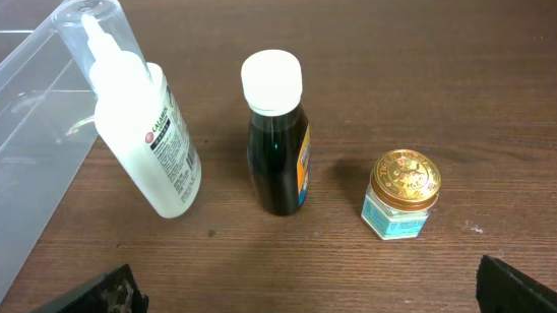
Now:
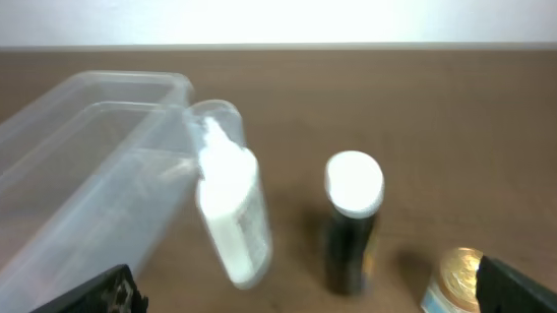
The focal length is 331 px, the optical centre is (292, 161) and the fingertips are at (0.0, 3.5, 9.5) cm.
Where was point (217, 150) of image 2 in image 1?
[105, 60]
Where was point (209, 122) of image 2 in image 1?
[89, 24]
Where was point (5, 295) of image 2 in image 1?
out of view
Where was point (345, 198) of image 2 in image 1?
[262, 99]
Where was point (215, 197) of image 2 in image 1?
[117, 120]
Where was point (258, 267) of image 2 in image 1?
[189, 197]
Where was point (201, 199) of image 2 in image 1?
[97, 124]
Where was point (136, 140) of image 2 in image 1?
[15, 66]
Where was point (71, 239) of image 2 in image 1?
out of view
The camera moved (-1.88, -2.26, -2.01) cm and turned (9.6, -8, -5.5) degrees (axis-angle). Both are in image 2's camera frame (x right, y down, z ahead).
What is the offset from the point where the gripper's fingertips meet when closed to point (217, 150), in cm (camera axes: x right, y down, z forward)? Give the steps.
Match in image 1: (105, 60)
Lens distortion: small
Corrected for the turn = (105, 60) rotated by (-9.6, 8, 5.5) degrees = (174, 109)
Disparity in x = 174 - 217 = -43 px
Pixels from centre = 174 - 292 = -118 px
Depth = (focal length * move right - pixels from centre * move ahead) / disparity = (331 * (-1.88) - (-118) * (-2.01)) / (-43) = (-622.28 - 237.18) / (-43) = -859.46 / (-43) = 20.0 cm
Right of the camera = (x - centre x) * depth / focal length = (217 - 292) * 20.0 / 331 = -4.5 cm
Down from the camera = (y - centre y) * depth / focal length = (150 - 161) * 20.0 / 331 = -0.7 cm
From the fingertips = (right, down, depth) - fingertips = (-4.5, -0.7, 20.0) - (0.0, 3.5, 9.5) = (-4.5, -4.2, 10.5) cm
Is that point where the fingertips would close? no
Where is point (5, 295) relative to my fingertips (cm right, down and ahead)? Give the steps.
Match in image 1: out of view, so can't triangulate
Depth ~ 16.9 cm
Right of the camera ~ -14.9 cm
Down from the camera ~ 6.9 cm
From the fingertips = (right, down, depth) - fingertips = (-14.9, 6.9, 16.9) - (0.0, 3.5, 9.5) = (-14.9, 3.4, 7.4) cm
Is that point where the fingertips would close? no
